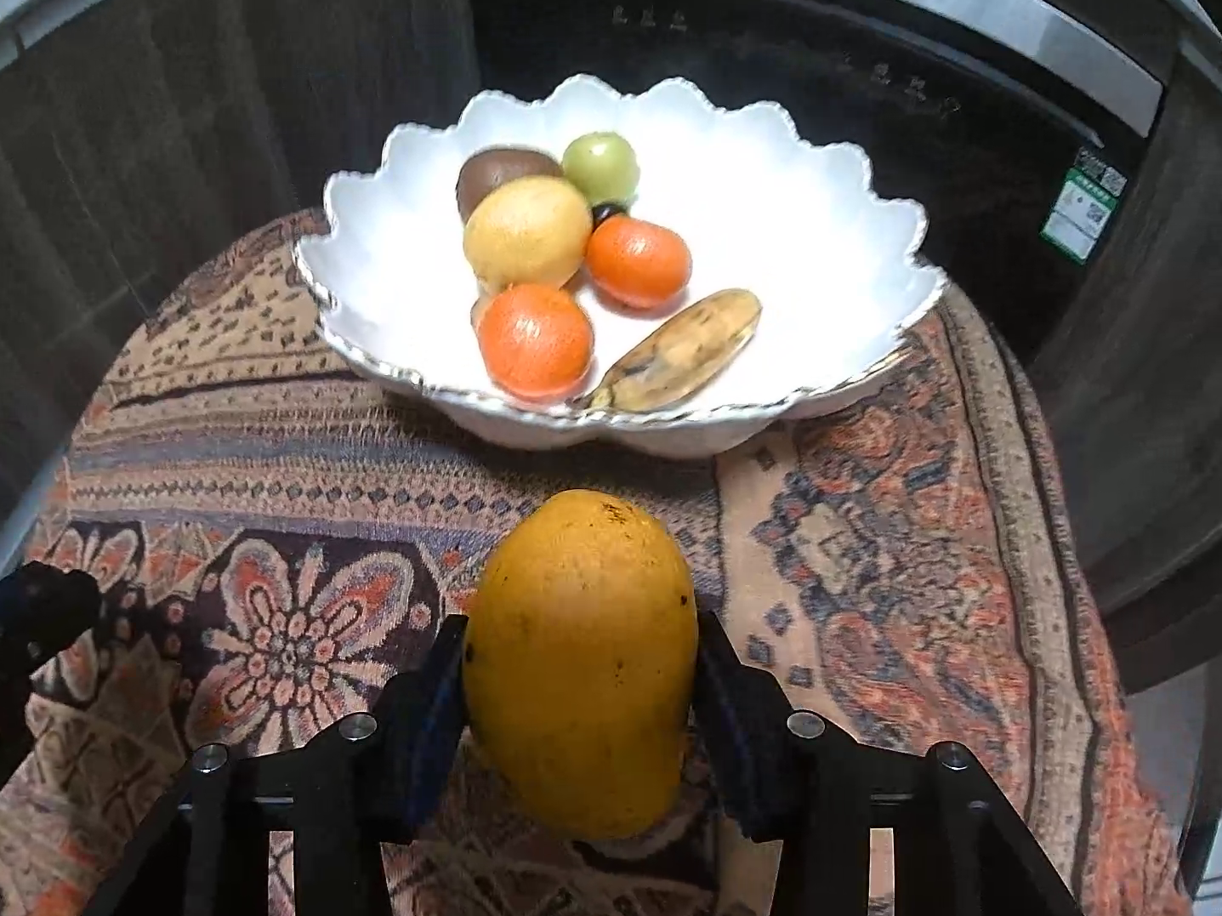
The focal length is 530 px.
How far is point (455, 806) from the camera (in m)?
0.14
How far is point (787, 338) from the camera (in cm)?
21.8
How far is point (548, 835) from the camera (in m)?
0.13
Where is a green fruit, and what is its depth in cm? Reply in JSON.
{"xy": [602, 163], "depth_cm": 25.6}
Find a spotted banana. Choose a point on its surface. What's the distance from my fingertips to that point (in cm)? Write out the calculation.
Where the fingertips would meet: pixel (581, 632), depth ≈ 12.9 cm
Spotted banana: pixel (679, 349), depth ≈ 18.4 cm
Forward = object depth − fingertip depth = 18.4 − 12.9 = 5.5 cm
Right of the fingertips ≈ 3.6 cm
Down from the fingertips ≈ -8.6 cm
Distance = √(forward² + right² + down²) = √(5.5² + 3.6² + (-8.6)²) = 10.8 cm
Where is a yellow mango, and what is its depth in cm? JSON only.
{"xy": [581, 668], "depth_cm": 8.9}
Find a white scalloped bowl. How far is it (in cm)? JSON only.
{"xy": [827, 183], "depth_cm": 23.0}
